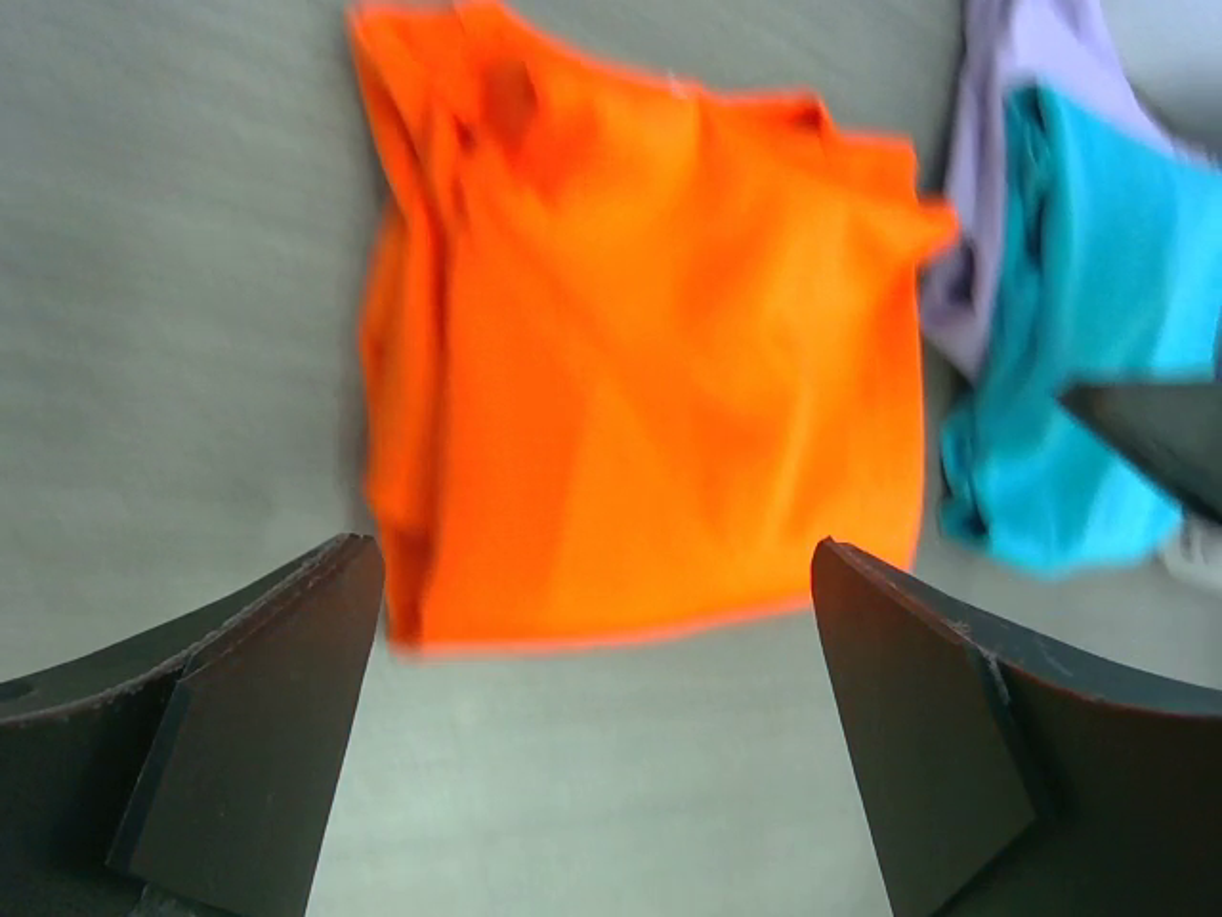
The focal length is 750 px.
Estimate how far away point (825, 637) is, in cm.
14.0
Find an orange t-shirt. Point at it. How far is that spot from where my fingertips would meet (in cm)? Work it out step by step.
Where the fingertips would meet: pixel (595, 554), depth ≈ 14.9 cm
Orange t-shirt: pixel (642, 344), depth ≈ 24.7 cm
Forward = object depth − fingertip depth = 24.7 − 14.9 = 9.8 cm
Right of the fingertips ≈ 1.3 cm
Down from the fingertips ≈ -5.7 cm
Total distance = √(forward² + right² + down²) = √(9.8² + 1.3² + (-5.7)²) = 11.4 cm
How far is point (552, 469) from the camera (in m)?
0.224
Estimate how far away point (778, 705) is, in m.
0.328
